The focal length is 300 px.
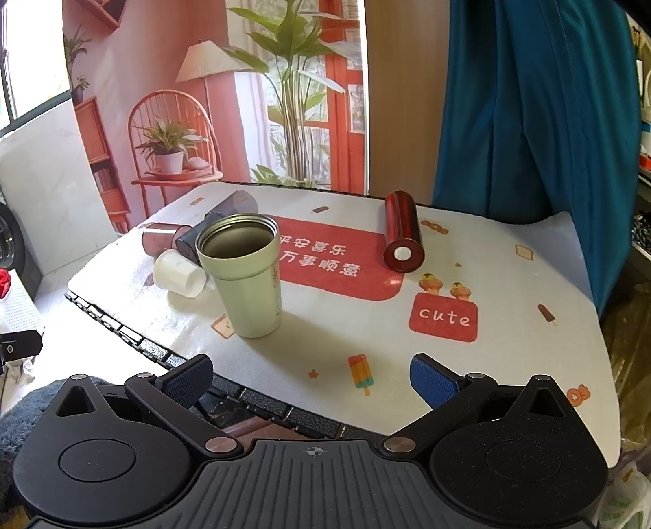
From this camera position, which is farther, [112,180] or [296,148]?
[112,180]

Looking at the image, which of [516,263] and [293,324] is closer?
[293,324]

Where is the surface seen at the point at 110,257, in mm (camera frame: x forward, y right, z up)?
(556, -445, 60)

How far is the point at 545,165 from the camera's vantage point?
0.388 meters

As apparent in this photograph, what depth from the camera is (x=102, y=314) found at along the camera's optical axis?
16.87 inches

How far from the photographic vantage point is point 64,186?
4.199 ft

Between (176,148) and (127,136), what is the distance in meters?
0.259

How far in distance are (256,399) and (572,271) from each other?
0.569 meters

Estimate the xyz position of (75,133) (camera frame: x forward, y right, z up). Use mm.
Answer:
(1145, -1337, 849)

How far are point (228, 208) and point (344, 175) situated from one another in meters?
0.464

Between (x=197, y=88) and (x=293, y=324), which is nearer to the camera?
(x=293, y=324)

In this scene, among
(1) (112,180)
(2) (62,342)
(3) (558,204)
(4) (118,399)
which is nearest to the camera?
(4) (118,399)

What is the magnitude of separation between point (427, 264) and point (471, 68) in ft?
1.236

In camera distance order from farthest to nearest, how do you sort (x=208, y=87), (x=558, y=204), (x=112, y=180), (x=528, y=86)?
(x=112, y=180), (x=208, y=87), (x=558, y=204), (x=528, y=86)

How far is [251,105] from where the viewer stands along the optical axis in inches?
31.31

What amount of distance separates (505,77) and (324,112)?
53.9 centimetres

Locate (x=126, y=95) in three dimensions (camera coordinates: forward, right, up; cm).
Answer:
(80.8, -70.1, 70.7)

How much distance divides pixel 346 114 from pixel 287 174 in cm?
27.5

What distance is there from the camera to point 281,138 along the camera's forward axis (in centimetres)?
85.2

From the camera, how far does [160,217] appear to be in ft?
2.240

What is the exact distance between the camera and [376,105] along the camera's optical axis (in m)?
0.696

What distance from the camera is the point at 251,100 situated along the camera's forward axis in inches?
30.92

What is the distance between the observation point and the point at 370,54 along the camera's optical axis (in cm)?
61.0
